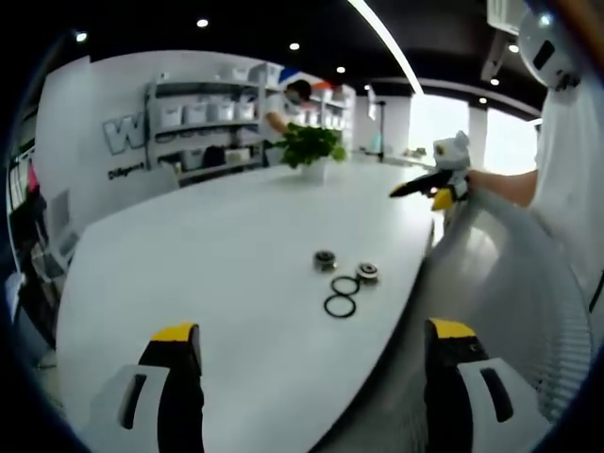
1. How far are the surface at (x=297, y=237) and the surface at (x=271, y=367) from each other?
approx. 0.307 m
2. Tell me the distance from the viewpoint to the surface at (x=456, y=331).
approx. 0.072 m
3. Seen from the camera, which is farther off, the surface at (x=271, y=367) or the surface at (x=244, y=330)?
the surface at (x=244, y=330)
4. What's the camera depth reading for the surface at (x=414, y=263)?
approx. 0.356 m
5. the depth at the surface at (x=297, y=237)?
approx. 0.457 m
